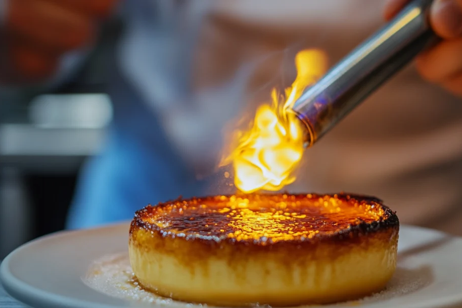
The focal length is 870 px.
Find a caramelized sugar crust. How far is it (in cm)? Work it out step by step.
Position in the image: (266, 248)
Edge pixels: (129, 250), (396, 246)
Apparent size = √((396 - 129)² + (250 - 246)²) = 267 px
Physical size ≈ 10.2 cm
Depth = focal length · physical size / apparent size = 870 · 10.2 / 267 = 33.2 cm
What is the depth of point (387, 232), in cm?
34.4
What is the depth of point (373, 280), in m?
0.335
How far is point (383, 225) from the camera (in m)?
0.343
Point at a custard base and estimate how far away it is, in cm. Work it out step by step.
Position in the image: (264, 270)
Edge pixels: (133, 270), (394, 268)
Apparent size = √((394 - 133)² + (270 - 268)²) = 261 px
Physical size ≈ 9.7 cm
Depth = focal length · physical size / apparent size = 870 · 9.7 / 261 = 32.3 cm
